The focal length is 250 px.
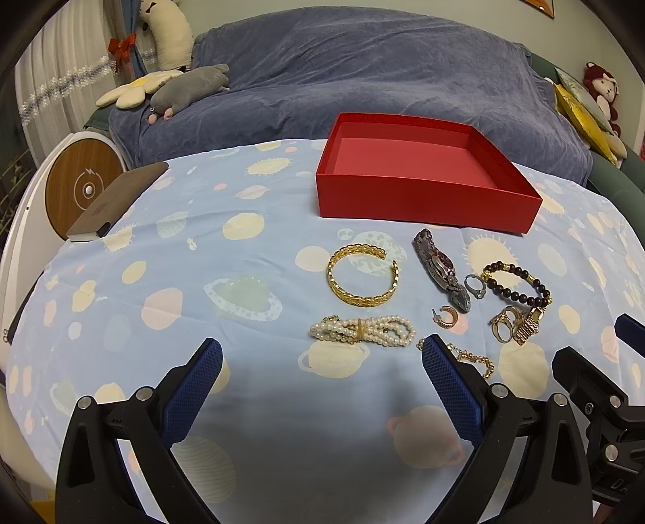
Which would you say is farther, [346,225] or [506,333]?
[346,225]

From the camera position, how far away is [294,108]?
2.314 ft

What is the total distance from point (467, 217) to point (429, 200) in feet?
0.152

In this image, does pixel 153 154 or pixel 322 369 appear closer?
pixel 322 369

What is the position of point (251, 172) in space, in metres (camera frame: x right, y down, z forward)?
(-0.103, -0.141, 0.328)

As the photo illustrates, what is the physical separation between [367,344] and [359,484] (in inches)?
3.61

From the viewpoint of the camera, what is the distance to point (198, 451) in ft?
0.364

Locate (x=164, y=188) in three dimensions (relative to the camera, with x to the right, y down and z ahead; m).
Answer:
(-0.262, -0.137, 0.334)

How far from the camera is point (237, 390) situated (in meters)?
0.140

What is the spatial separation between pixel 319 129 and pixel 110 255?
2.352 ft

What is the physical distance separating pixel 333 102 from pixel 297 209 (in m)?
0.649

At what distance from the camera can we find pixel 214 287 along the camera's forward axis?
0.644 feet

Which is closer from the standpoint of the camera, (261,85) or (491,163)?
(491,163)

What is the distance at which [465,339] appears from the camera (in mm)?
153

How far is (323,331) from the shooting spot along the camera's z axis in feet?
0.537

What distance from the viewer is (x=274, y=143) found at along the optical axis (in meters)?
0.393

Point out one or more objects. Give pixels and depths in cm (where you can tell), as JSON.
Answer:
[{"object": "silver watch", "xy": [441, 270], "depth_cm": 18.5}, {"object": "pearl bracelet", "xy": [363, 330]}, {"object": "earring", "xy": [445, 318], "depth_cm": 16.7}, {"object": "phone", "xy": [117, 199], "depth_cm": 30.7}, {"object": "blue-covered sofa", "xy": [363, 72], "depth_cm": 84.2}, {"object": "gold cuff bracelet", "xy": [363, 277]}]

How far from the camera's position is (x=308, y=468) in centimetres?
10.8
